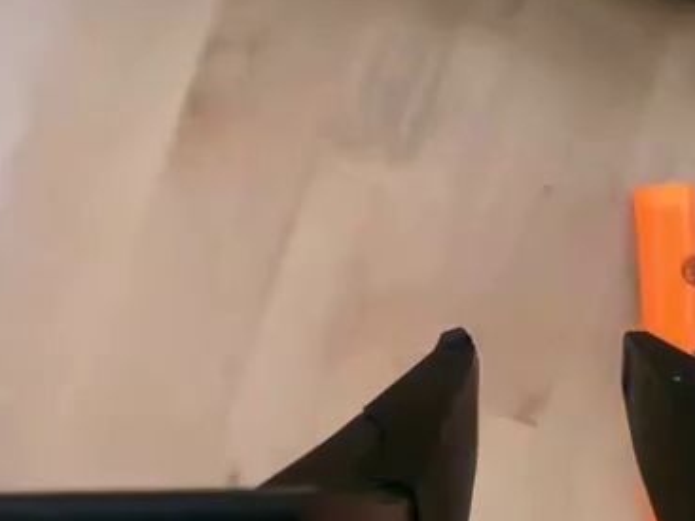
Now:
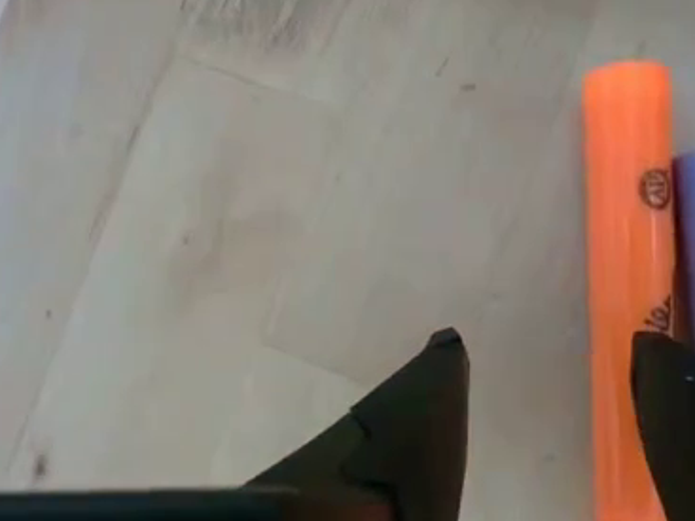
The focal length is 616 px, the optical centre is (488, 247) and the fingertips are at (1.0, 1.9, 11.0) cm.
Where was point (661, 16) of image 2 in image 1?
[686, 136]
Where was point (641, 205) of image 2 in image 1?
[680, 283]
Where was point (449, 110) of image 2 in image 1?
[534, 207]
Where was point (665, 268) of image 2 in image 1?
out of view
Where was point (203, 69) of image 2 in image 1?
[341, 177]
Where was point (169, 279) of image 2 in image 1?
[322, 340]
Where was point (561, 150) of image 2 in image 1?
[618, 239]
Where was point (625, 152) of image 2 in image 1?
[668, 245]
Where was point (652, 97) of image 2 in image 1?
[685, 207]
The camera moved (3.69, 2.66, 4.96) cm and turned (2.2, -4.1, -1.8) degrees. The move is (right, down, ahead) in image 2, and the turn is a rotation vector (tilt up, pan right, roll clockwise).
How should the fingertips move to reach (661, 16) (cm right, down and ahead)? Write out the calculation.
Match in image 1: (686, 136)
Lens distortion: small
Corrected for the turn = (686, 136) rotated by (-2.2, 4.1, 1.8) degrees = (738, 165)
Parallax in y = 165 - 16 = 149 px
Pixels from centre = 165 - 247 = -82 px
Depth = (focal length * move down - pixels from centre * move ahead) / parallax = (616 * 2.66 - (-82) * 4.96) / 149 = (1638.56 - (-406.72)) / 149 = 2045.28 / 149 = 13.7 cm
Right of the camera = (x - centre x) * depth / focal length = (661 - 488) * 13.7 / 616 = 3.8 cm
Down from the camera = (y - centre y) * depth / focal length = (16 - 247) * 13.7 / 616 = -5.1 cm
Offset = (right, down, depth) - fingertips = (3.8, -5.1, 13.7) - (1.0, 1.9, 11.0) = (2.8, -7.0, 2.7) cm
Between the fingers? no
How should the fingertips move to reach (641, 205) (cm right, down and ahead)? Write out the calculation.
Match in image 1: (680, 283)
Lens distortion: small
Corrected for the turn = (680, 283) rotated by (-2.2, 4.1, 1.8) degrees = (729, 315)
Parallax in y = 315 - 205 = 110 px
Pixels from centre = 315 - 247 = 68 px
Depth = (focal length * move down - pixels from centre * move ahead) / parallax = (616 * 2.66 - 68 * 4.96) / 110 = (1638.56 - 337.28) / 110 = 1301.28 / 110 = 11.8 cm
Right of the camera = (x - centre x) * depth / focal length = (641 - 488) * 11.8 / 616 = 2.9 cm
Down from the camera = (y - centre y) * depth / focal length = (205 - 247) * 11.8 / 616 = -0.8 cm
Offset = (right, down, depth) - fingertips = (2.9, -0.8, 11.8) - (1.0, 1.9, 11.0) = (1.9, -2.7, 0.8) cm
Between the fingers? no
